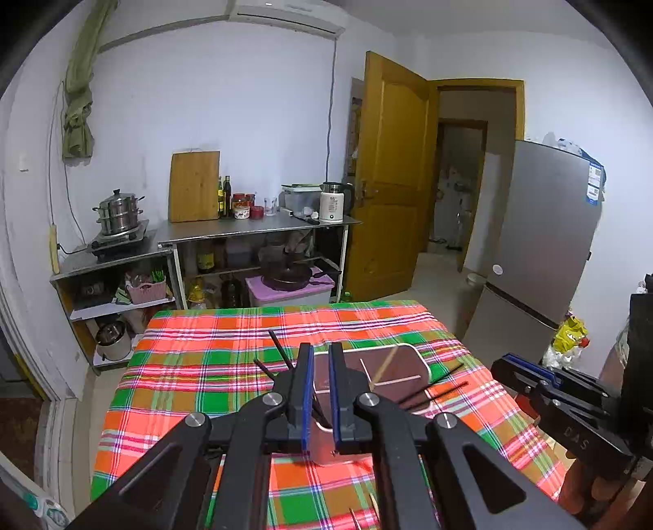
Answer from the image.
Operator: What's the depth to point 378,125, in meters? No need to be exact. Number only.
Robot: 1.4
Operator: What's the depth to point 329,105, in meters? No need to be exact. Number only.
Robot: 1.5
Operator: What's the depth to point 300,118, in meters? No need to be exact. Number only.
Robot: 1.5
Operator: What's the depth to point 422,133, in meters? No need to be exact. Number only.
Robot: 1.6
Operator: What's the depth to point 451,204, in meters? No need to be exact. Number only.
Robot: 3.5
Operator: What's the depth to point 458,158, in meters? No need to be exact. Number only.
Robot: 2.9
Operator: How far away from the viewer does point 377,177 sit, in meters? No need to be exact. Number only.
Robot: 1.6
